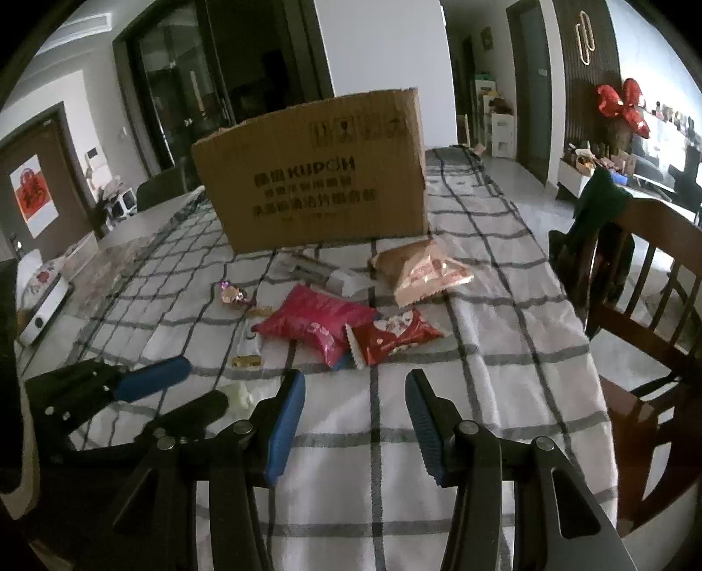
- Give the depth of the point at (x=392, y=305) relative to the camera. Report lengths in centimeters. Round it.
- It's 20 cm away.
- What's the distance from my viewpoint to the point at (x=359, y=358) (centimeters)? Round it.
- Estimated at 17 cm.
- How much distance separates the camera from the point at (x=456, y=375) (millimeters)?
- I'd estimate 154 mm.
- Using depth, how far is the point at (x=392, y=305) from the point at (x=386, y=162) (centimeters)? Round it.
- Looks like 13 cm.
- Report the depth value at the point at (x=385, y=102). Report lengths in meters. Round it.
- The camera is 0.17 m from the point at (x=385, y=102).
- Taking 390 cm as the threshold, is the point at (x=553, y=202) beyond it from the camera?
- No
